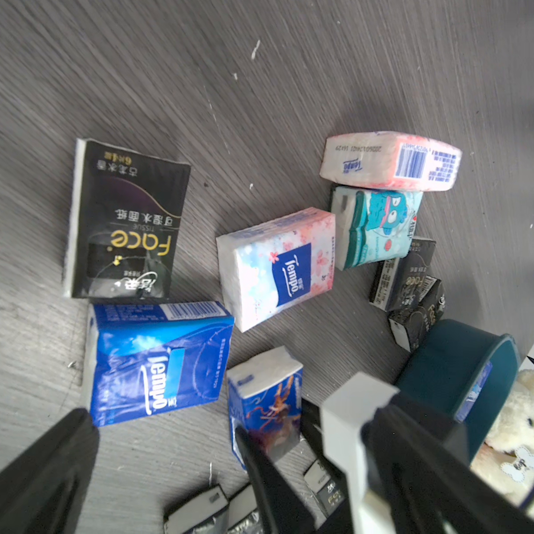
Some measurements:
Up or down, and how much, to bring the fingers in line with the pink-white packet at (278, 268) in the wrist camera picture? I need it in mm. Answer in a sentence.
In the gripper's frame, the pink-white packet at (278, 268) sits relative to its pointing line, up or down, at 5 mm up.

How far do the fingertips need to slide left or right to match up with the pink-white packet at (278, 268)? I need it in mm. Answer in a sentence.
Relative to the jaws, the side-to-side position of the pink-white packet at (278, 268) is 30 mm right.

What's the distance from my viewpoint to the pink-white packet at (278, 268)? I need it in mm. Answer in a sentence.
In this image, the depth of the pink-white packet at (278, 268) is roughly 172 mm.

